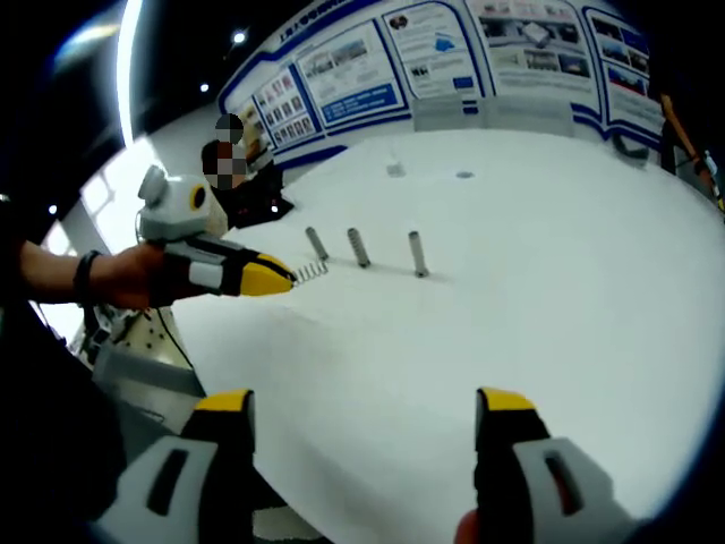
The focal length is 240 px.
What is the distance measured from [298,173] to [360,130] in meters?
1.461

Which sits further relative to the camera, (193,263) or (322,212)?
(322,212)

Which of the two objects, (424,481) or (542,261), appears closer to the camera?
(424,481)

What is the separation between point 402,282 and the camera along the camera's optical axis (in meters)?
0.279

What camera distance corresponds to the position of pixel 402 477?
13.0 centimetres

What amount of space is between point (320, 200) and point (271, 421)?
1.741 feet

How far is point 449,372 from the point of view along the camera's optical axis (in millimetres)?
183

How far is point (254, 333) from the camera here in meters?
0.296

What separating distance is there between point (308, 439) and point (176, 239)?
8.67 inches

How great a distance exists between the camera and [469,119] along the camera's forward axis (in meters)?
1.577

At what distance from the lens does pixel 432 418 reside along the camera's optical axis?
15.9 cm

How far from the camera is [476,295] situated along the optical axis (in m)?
0.231

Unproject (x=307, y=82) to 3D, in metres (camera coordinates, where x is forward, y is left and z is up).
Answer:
(2.020, 0.697, 2.356)

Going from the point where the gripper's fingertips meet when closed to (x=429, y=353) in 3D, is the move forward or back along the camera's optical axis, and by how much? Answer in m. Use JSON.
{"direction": "forward", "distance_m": 0.078}

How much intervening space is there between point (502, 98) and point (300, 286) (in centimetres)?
102.6

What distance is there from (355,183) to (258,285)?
48.7cm

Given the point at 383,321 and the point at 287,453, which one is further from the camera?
the point at 383,321

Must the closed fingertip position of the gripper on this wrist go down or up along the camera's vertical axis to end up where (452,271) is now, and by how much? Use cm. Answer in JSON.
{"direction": "up", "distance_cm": 7.3}

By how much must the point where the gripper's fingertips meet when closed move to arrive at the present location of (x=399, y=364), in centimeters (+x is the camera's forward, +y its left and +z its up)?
(8.0, -2.6, -1.4)

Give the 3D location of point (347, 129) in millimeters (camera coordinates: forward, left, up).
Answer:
(2347, 222, 1749)

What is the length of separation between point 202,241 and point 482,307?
0.299 m

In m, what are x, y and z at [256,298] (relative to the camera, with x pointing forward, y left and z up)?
(0.355, 0.178, -0.029)

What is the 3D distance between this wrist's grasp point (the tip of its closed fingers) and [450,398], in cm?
8.2

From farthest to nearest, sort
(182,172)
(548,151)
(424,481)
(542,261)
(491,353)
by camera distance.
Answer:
(182,172) > (548,151) > (542,261) > (491,353) > (424,481)

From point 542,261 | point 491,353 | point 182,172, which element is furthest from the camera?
point 182,172

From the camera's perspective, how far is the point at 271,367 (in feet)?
0.803

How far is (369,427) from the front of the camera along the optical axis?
0.169 meters
